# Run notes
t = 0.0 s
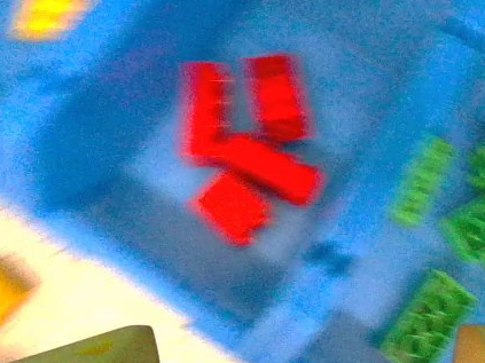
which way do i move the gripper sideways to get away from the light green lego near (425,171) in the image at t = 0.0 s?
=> Left
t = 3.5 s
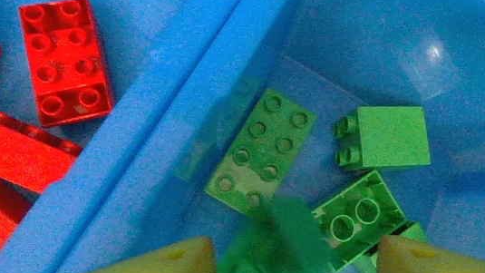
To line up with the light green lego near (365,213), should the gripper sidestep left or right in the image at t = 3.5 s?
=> Right
